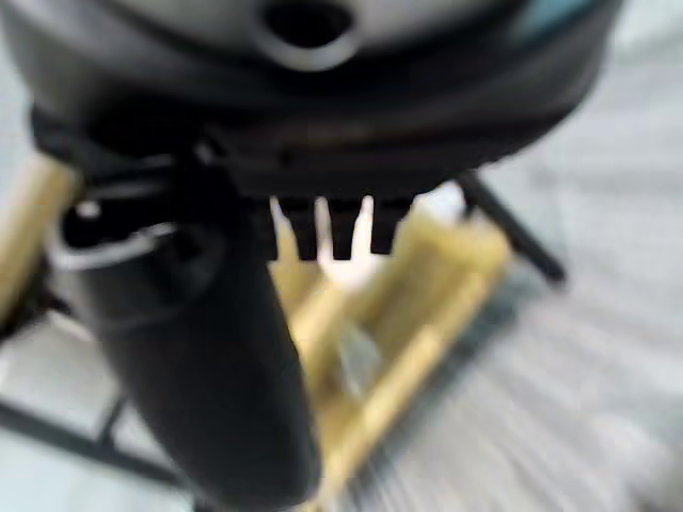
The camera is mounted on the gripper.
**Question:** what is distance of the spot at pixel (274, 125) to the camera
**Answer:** The camera is 2.0 in from the spot at pixel (274, 125).

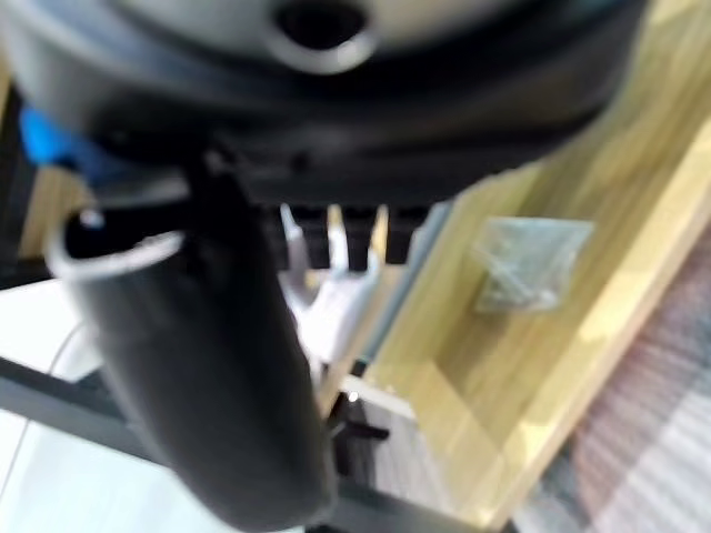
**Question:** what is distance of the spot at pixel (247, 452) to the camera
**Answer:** The camera is 2.9 in from the spot at pixel (247, 452).

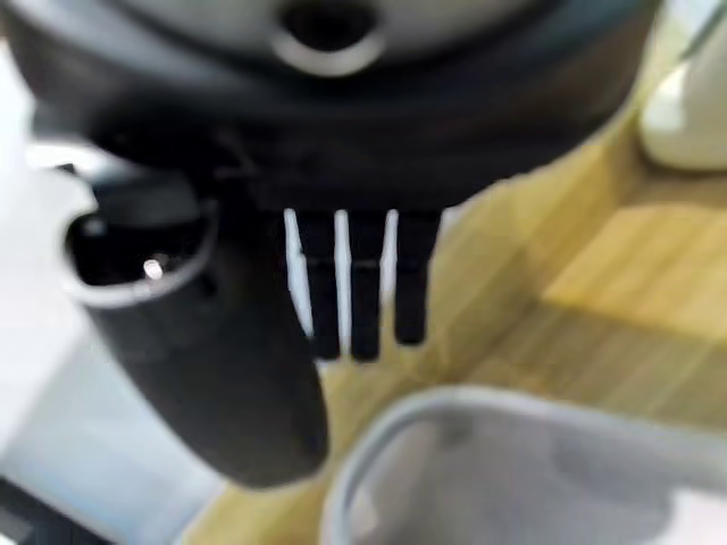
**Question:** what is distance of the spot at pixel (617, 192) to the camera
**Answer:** The camera is 7.5 in from the spot at pixel (617, 192).

